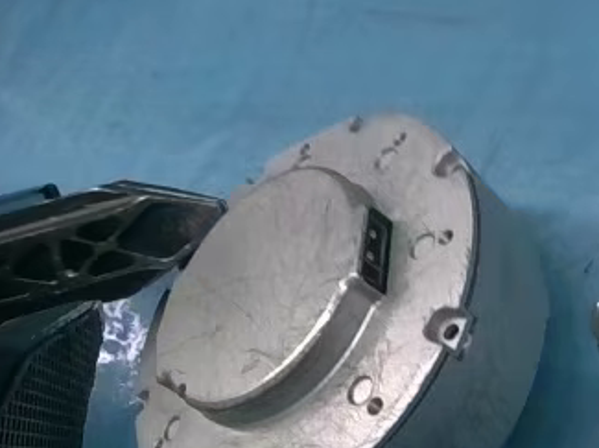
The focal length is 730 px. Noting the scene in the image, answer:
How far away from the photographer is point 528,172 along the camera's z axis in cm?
18.2

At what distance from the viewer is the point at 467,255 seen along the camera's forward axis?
0.419 feet

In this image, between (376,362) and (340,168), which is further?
(340,168)

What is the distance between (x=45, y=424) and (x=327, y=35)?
21.6 centimetres

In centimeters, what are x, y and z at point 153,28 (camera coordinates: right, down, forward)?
(-7.6, -10.1, 37.7)

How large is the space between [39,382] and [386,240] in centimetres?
7.8

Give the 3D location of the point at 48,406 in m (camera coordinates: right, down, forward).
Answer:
(-0.028, 0.021, 0.080)

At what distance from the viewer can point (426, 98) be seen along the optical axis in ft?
0.720

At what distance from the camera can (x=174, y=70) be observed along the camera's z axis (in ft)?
1.104

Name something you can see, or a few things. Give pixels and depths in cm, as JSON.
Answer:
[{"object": "lid", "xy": [293, 308], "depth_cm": 13.7}, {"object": "motor housing", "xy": [480, 391], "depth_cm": 12.8}]

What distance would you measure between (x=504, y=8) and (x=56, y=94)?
28.9 centimetres

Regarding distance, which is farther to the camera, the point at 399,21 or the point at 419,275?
the point at 399,21

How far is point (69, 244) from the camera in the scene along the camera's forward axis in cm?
17.6

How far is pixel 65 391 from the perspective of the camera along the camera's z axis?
0.087 meters

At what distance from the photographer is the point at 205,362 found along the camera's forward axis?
14.7cm

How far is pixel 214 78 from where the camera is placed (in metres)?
0.307

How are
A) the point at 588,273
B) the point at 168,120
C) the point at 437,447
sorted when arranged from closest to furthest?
the point at 437,447
the point at 588,273
the point at 168,120

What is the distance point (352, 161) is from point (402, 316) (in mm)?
46
